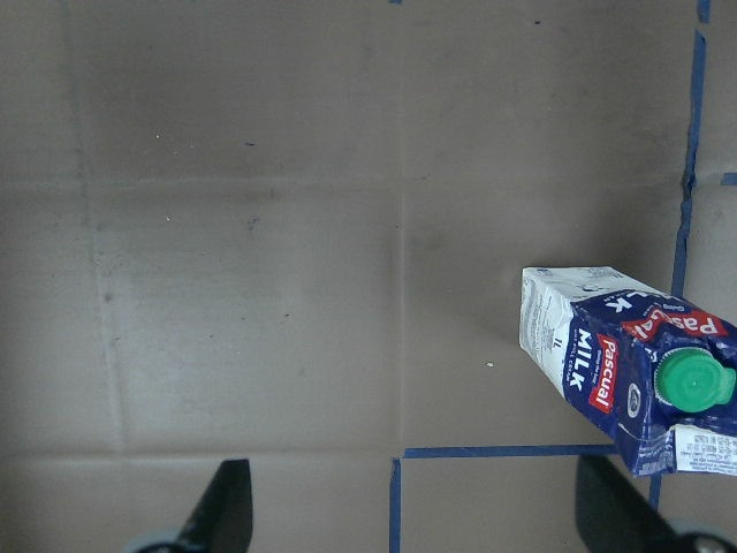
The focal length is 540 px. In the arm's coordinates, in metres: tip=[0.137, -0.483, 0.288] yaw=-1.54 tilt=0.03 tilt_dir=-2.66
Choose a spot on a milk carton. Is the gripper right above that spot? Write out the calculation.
Milk carton: at (628, 363)
Going straight down, the gripper lands at: (383, 301)
Offset right in the image ≈ 0.126 m
Offset up in the image ≈ -0.007 m
Image right, in the arm's axes = (cos(yaw), sin(yaw)) = (cos(-1.54), sin(-1.54)) = (0.031, -1.000)
Image up, in the arm's axes = (-sin(yaw), cos(yaw)) = (1.000, 0.031)
Move = offset right · image right + offset up · image up = 0.126 · (0.031, -1.000) + (-0.007) · (1.000, 0.031) = (-0.003, -0.126) m
Target = tip + move = (0.137, -0.483) + (-0.003, -0.126) = (0.134, -0.609) m
Length of the move = √((-0.003)² + (-0.126)²) = 0.126 m
Lined up (within 0.02 m)? 0.126 ≥ 0.02, so no
